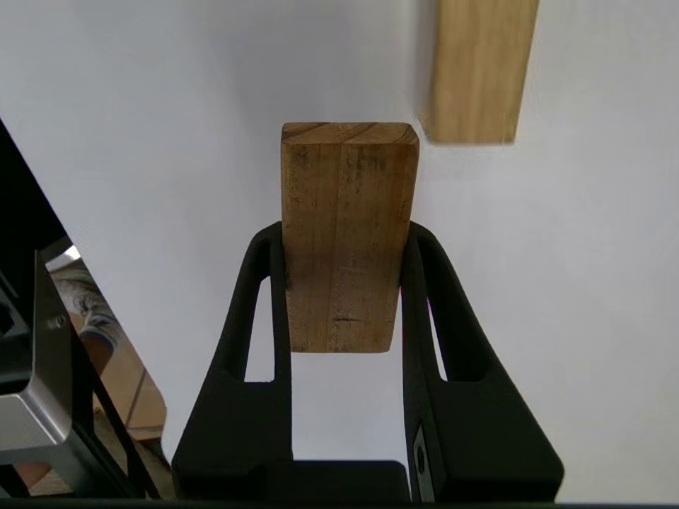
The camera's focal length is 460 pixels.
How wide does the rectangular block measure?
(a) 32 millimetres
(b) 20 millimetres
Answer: a
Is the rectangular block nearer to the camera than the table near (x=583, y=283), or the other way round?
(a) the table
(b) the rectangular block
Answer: b
